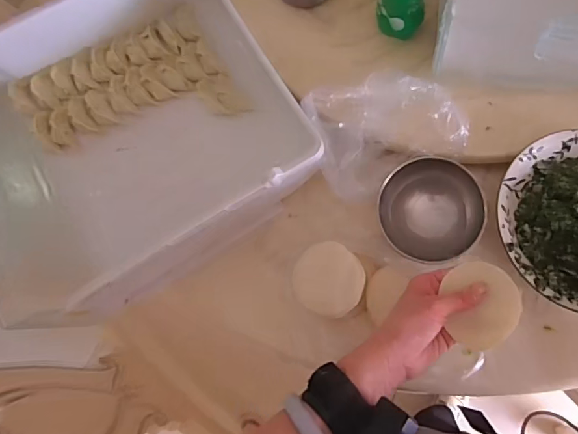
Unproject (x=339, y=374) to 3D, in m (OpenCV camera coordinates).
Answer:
(0.045, 0.129, 0.385)

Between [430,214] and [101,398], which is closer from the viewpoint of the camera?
[430,214]

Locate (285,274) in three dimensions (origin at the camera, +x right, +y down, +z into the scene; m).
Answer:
(0.000, 0.069, 0.573)

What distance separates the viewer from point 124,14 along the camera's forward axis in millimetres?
639

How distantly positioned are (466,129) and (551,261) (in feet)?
0.607

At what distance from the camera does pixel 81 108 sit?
65.2 centimetres

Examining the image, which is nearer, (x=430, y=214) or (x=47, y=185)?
(x=430, y=214)

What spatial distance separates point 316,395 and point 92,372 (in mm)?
497

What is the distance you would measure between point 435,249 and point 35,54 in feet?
1.879

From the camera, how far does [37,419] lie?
2.101 ft

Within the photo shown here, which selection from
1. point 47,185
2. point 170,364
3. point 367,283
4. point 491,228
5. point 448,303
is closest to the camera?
point 448,303

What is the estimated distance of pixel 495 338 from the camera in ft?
1.321

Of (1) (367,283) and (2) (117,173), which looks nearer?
(1) (367,283)

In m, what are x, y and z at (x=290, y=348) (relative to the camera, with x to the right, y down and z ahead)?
(0.008, 0.155, 0.566)

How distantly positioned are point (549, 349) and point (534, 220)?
0.152m

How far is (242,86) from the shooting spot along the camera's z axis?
0.630m

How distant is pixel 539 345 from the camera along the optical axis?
49.9 centimetres

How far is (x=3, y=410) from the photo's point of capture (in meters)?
0.626

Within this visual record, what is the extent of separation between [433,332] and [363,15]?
0.426 m

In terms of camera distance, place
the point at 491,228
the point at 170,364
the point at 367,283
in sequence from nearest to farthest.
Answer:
the point at 491,228 → the point at 367,283 → the point at 170,364

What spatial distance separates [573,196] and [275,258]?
36.2cm

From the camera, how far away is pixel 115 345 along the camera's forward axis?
32.33 inches

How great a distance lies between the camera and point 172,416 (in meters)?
0.781
